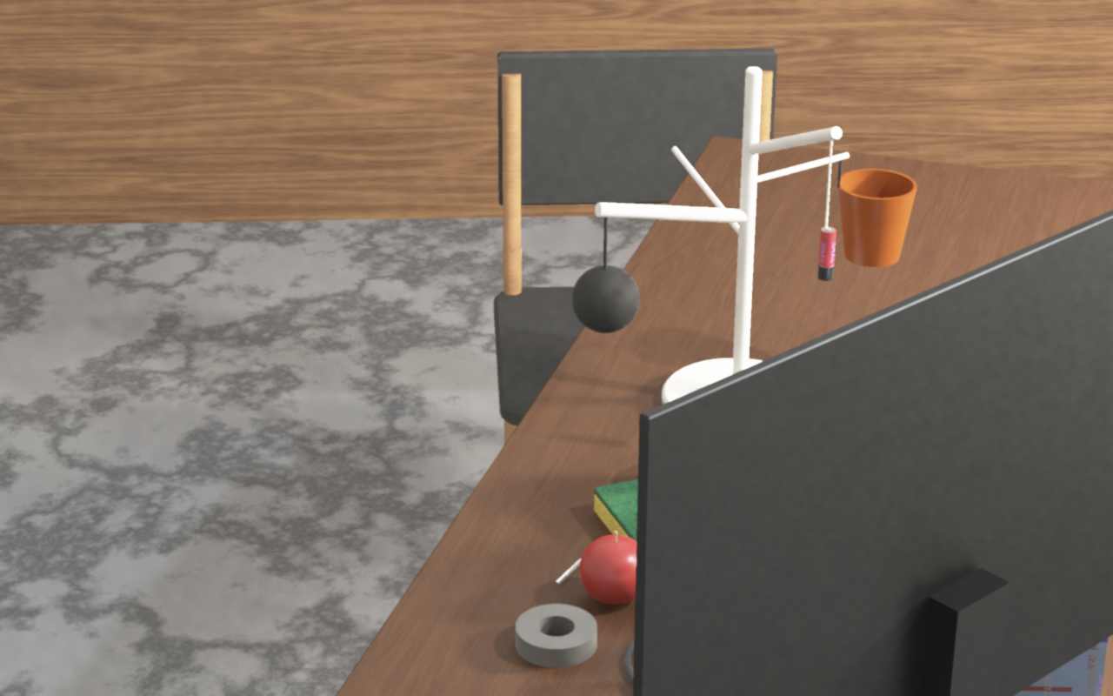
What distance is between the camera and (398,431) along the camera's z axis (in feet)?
13.80

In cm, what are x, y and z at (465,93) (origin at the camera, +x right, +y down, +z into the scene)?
(-19.2, -53.9, 494.3)

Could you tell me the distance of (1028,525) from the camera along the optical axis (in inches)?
64.31

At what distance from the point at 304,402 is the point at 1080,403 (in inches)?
110.52

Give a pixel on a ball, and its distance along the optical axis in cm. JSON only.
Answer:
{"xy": [605, 298], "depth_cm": 225.7}

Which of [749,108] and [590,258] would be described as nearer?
[749,108]

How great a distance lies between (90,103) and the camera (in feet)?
16.11

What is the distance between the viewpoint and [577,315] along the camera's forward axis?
228.1 cm

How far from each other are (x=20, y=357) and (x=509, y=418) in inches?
58.85

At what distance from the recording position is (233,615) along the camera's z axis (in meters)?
3.67

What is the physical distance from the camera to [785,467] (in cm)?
141.6

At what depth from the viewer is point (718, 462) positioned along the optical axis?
4.491 feet

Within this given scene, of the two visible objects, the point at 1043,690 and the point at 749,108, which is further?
the point at 749,108

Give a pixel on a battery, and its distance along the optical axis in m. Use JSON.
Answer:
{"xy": [826, 253], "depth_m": 2.189}

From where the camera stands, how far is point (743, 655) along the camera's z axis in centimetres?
145.4

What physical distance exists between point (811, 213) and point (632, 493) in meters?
0.77

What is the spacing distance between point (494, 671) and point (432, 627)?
86 millimetres

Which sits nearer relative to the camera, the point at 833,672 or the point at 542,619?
the point at 833,672

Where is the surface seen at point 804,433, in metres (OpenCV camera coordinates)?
(0.151, 0.052, 1.417)
